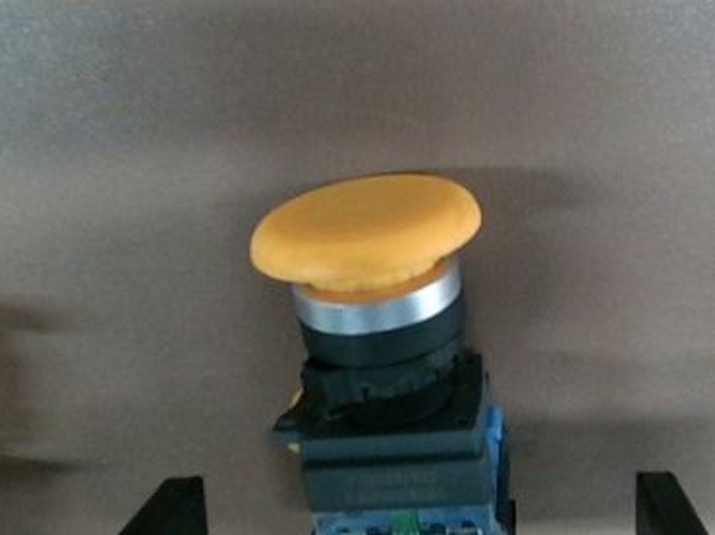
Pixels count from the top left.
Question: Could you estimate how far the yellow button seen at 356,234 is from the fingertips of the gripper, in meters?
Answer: around 0.071 m

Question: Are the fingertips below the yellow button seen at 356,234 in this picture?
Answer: yes

